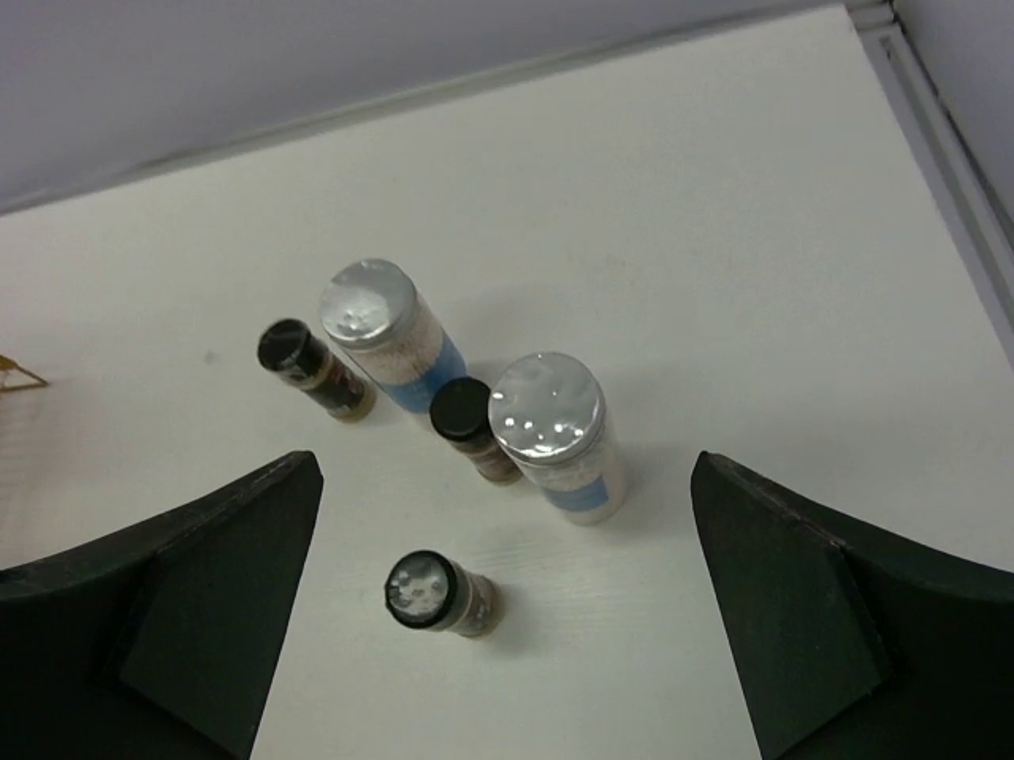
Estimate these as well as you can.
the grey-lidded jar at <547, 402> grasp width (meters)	0.05
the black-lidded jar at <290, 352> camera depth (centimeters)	41
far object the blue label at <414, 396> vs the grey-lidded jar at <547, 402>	blue label
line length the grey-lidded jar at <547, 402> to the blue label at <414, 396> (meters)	0.14
